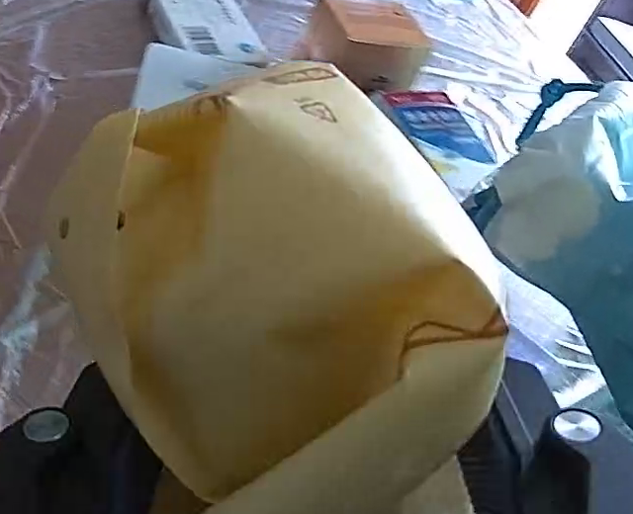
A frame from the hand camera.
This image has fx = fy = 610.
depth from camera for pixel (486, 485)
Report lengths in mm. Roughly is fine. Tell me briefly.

Maybe 84 mm.

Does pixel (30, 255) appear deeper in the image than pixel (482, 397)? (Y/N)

Y

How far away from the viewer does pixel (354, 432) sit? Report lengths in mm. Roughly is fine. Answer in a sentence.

It's roughly 72 mm from the lens.

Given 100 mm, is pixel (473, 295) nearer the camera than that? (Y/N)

Y

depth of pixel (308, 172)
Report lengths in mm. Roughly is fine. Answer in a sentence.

I'd estimate 76 mm.

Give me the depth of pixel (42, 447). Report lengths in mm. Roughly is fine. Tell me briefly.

About 76 mm.

